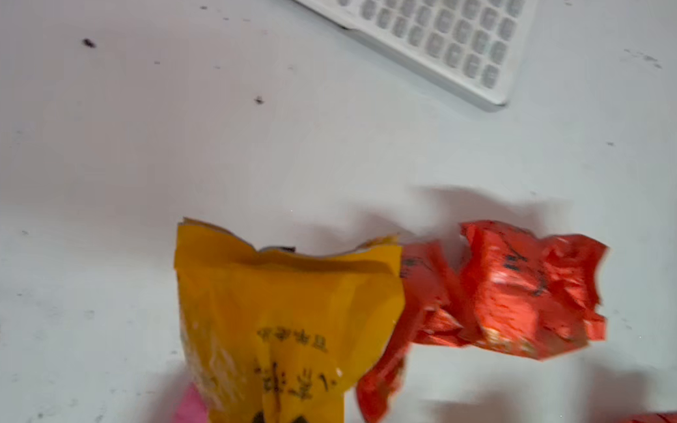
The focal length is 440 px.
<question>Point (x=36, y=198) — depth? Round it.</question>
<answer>It's roughly 18 centimetres from the lens.</answer>
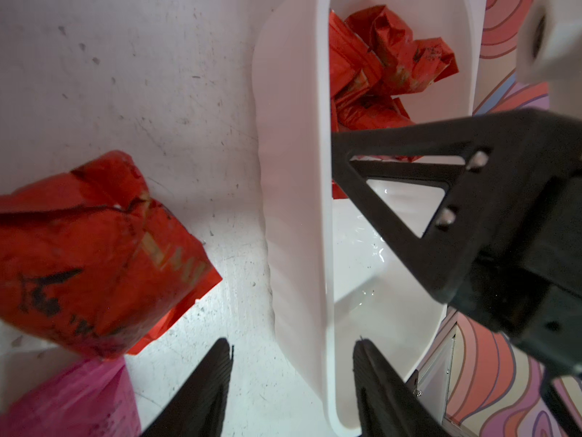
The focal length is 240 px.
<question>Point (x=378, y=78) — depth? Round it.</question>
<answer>It's roughly 14 centimetres from the lens.</answer>
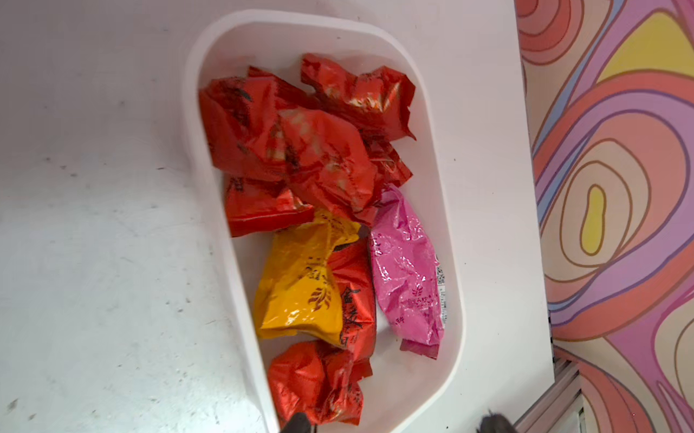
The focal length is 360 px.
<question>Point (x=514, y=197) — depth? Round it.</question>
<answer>It's roughly 44 centimetres from the lens.</answer>
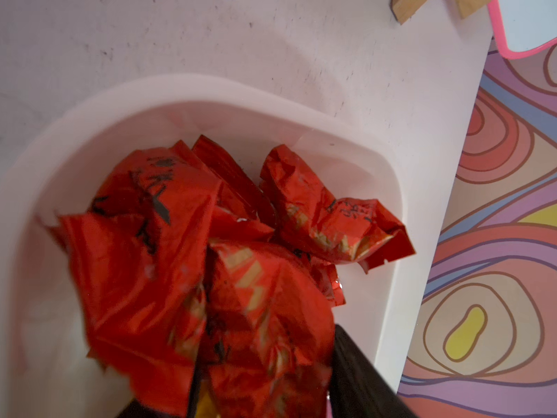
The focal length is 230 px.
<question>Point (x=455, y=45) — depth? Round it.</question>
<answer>It's roughly 28 centimetres from the lens.</answer>
